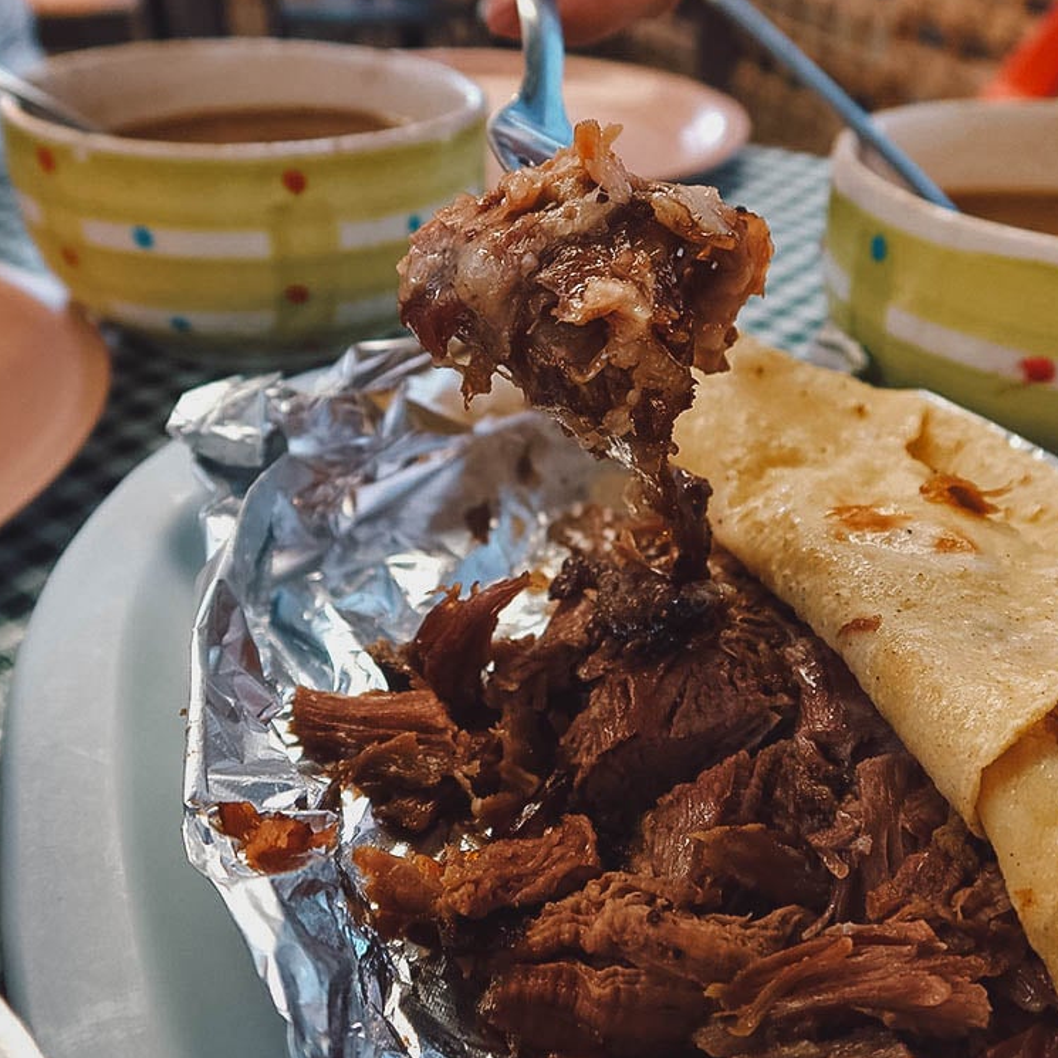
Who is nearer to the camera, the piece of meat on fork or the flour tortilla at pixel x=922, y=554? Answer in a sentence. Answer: In the depth comparison of the piece of meat on fork and the flour tortilla at pixel x=922, y=554, the closer one is the piece of meat on fork.
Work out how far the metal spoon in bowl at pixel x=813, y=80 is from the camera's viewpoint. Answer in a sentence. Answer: Relative to the camera, the metal spoon in bowl at pixel x=813, y=80 sits at a depth of 39.6 cm.
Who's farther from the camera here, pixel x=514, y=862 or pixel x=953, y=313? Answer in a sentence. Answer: Between pixel x=514, y=862 and pixel x=953, y=313, the more distant from the lens is pixel x=953, y=313.
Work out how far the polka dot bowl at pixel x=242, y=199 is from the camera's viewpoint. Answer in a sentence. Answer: The camera is separated from the polka dot bowl at pixel x=242, y=199 by 36.7 cm.
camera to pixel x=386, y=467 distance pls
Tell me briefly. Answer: Looking through the camera, pixel x=386, y=467 is about 35.5 cm away.
